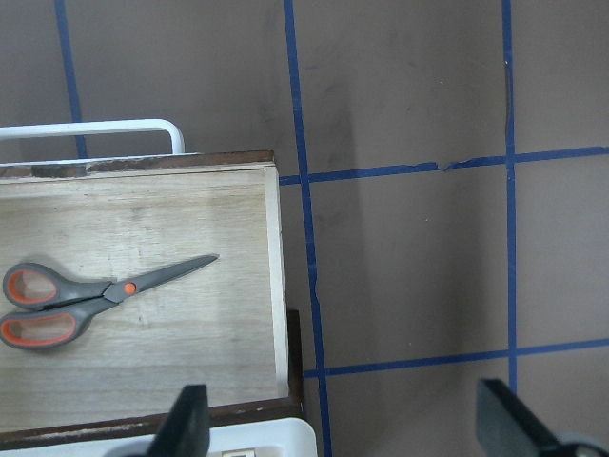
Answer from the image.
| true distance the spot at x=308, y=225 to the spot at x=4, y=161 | 35.0 cm |
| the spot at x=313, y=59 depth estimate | 48.3 cm |
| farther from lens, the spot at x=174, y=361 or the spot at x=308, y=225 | the spot at x=308, y=225 |
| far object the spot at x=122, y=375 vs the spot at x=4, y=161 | the spot at x=4, y=161 |
